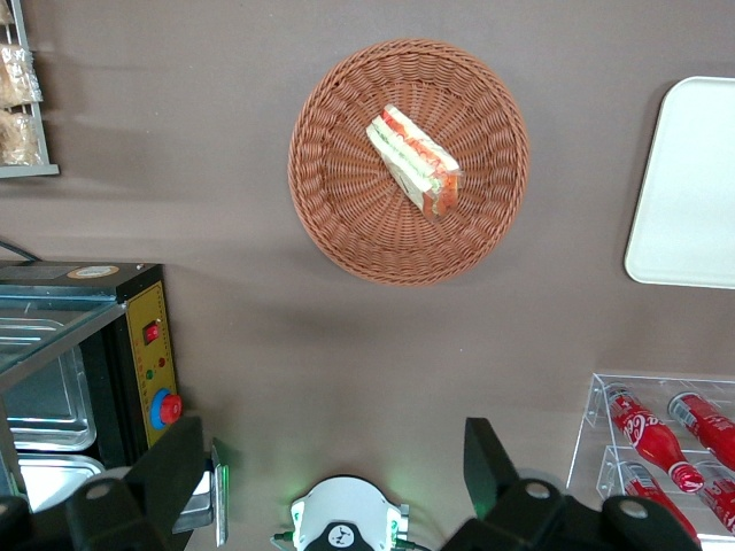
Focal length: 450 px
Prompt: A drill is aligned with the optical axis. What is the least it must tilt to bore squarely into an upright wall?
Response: 73°

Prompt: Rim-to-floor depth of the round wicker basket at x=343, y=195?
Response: 45 millimeters

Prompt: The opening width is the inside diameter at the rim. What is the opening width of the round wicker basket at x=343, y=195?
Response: 278 millimeters

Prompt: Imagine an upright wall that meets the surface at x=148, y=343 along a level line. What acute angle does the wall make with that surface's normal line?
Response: 89°

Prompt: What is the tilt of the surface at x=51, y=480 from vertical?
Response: 76°

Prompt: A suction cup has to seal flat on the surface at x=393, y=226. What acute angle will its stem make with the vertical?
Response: 2°

